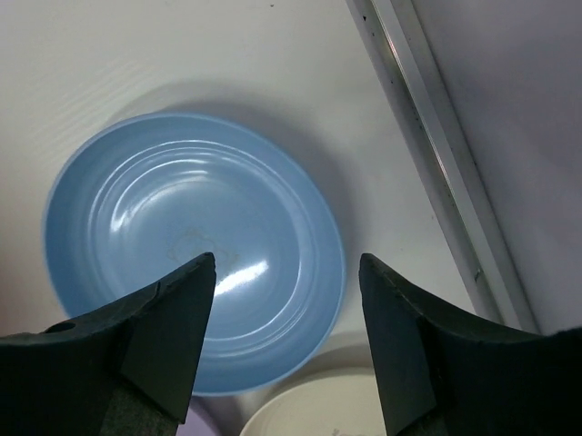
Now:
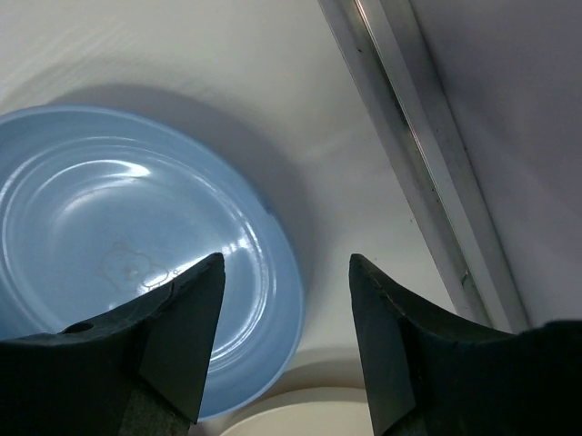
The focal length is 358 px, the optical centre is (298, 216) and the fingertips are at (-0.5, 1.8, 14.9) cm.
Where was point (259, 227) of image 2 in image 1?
[308, 213]
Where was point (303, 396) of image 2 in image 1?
[339, 372]
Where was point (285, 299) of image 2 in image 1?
[325, 282]
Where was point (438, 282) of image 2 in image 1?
[457, 277]
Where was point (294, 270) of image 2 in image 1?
[336, 251]
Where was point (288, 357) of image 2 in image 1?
[322, 339]
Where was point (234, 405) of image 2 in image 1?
[271, 379]
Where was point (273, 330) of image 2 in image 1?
[312, 311]
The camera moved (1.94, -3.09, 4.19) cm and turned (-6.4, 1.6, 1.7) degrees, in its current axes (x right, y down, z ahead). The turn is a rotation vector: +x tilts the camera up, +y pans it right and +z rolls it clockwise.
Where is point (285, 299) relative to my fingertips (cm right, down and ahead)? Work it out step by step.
Same point in image 1: (325, 282)
Lens distortion: small
With the camera's turn undone = (325, 282) rotated by (6.4, -1.6, -1.7) degrees = (316, 241)
Shift in y = 241 − 299 = -58 px
Pixels from centre = 241 − 216 = 25 px
Depth = (focal length × move down − pixels from centre × move ahead) ÷ shift = (358 × (-3.09) − 25 × 4.19) ÷ (-58) = (-1106.22 − 104.75) ÷ (-58) = -1210.97 ÷ (-58) = 20.9 cm
Right of the camera = (x − centre x) × depth ÷ focal length = (285 − 298) × 20.9 ÷ 358 = -0.8 cm
Down from the camera = (y − centre y) × depth ÷ focal length = (299 − 216) × 20.9 ÷ 358 = 4.8 cm
From the fingertips = (right, down, depth) − fingertips = (-0.8, 4.8, 20.9) − (-0.5, 1.8, 14.9) = (-0.3, 3.0, 6.0) cm
Between the fingers? no
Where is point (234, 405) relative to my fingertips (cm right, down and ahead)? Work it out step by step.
Same point in image 1: (271, 379)
Lens distortion: small
With the camera's turn undone = (271, 379) rotated by (6.4, -1.6, -1.7) degrees = (266, 334)
Shift in y = 334 − 405 = -71 px
Pixels from centre = 334 − 216 = 118 px
Depth = (focal length × move down − pixels from centre × move ahead) ÷ shift = (358 × (-3.09) − 118 × 4.19) ÷ (-71) = (-1106.22 − 494.42) ÷ (-71) = -1600.64 ÷ (-71) = 22.5 cm
Right of the camera = (x − centre x) × depth ÷ focal length = (234 − 298) × 22.5 ÷ 358 = -4.0 cm
Down from the camera = (y − centre y) × depth ÷ focal length = (405 − 216) × 22.5 ÷ 358 = 11.9 cm
From the fingertips = (right, down, depth) − fingertips = (-4.0, 11.9, 22.5) − (-0.5, 1.8, 14.9) = (-3.5, 10.1, 7.6) cm
Between the fingers? no
